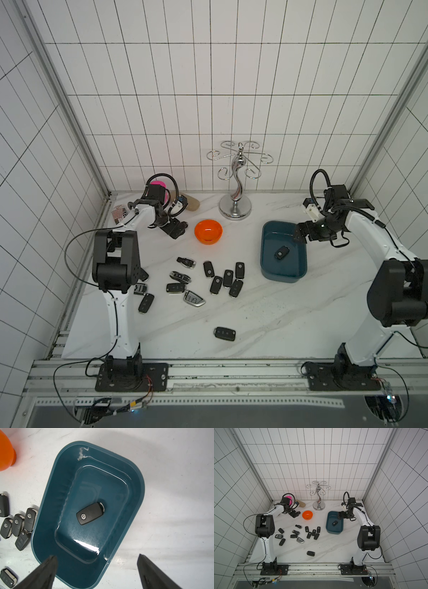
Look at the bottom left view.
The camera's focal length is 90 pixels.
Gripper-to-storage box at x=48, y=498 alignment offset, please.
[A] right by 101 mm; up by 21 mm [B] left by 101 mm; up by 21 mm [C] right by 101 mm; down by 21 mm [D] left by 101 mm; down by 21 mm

B

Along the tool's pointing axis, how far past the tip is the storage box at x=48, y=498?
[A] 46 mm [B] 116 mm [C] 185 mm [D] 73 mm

B

